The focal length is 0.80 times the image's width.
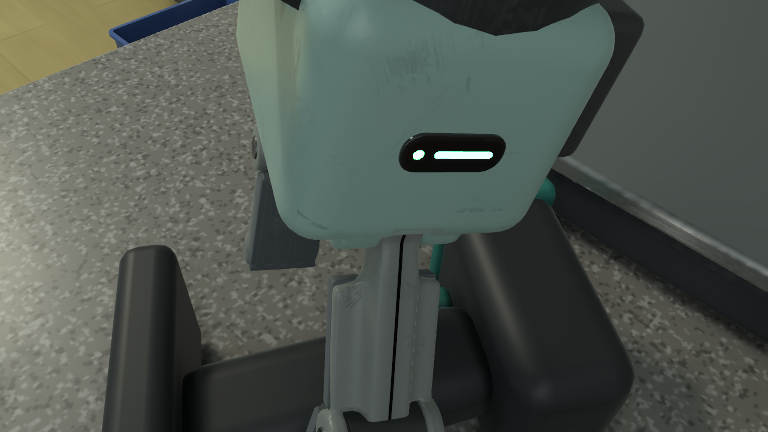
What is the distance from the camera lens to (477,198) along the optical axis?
0.371 feet

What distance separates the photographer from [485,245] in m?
0.23

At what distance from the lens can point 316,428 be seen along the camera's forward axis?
13.9cm

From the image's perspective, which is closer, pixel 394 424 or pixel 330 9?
pixel 330 9

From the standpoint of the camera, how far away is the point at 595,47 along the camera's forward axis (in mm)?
96

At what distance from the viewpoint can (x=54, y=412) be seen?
24.1 centimetres

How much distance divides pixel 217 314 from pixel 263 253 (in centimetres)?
7.2

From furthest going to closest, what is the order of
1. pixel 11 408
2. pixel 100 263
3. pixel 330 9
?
pixel 100 263, pixel 11 408, pixel 330 9

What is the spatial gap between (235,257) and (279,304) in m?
0.04

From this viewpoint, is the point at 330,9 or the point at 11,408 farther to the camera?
the point at 11,408

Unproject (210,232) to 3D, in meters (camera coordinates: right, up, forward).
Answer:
(-0.086, -0.008, 0.309)

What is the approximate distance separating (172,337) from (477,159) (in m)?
0.14

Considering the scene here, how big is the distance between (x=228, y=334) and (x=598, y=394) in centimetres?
15.4

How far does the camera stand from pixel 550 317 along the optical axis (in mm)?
204

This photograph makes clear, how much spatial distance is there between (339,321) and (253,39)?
60mm

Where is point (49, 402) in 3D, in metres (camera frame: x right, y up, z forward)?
(-0.131, -0.073, 0.244)

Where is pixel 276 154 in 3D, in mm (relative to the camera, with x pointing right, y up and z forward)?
(-19, 11, 108)

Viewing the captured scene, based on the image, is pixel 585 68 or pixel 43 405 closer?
pixel 585 68

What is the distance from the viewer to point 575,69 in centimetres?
9.7

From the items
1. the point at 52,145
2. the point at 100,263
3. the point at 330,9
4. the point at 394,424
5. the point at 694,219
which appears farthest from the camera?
the point at 52,145

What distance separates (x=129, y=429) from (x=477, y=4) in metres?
0.15

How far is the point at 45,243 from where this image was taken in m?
0.30

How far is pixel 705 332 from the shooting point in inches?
11.06
